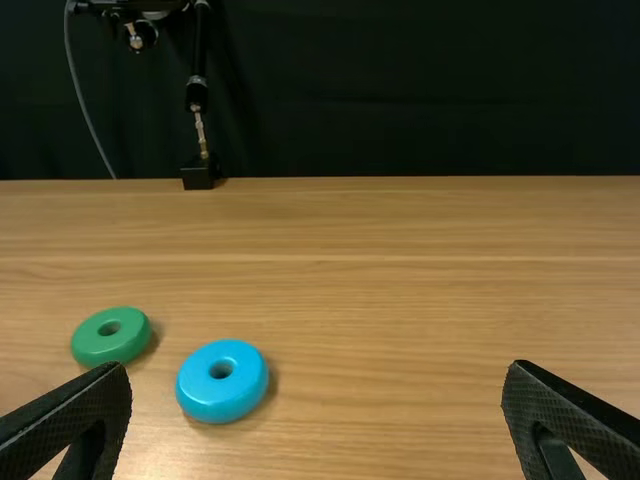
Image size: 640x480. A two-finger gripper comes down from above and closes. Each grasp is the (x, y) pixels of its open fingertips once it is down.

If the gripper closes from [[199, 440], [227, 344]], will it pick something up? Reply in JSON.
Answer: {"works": true}

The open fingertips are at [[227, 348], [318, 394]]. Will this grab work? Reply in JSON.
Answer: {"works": false, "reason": "slips"}

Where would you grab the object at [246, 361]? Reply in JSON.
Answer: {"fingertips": [[163, 406], [282, 368]]}

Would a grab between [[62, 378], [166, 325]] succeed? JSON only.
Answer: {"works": true}

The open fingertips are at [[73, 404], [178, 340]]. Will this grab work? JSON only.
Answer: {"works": false, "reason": "slips"}

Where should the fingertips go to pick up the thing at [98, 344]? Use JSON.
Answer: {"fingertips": [[60, 367], [162, 322]]}

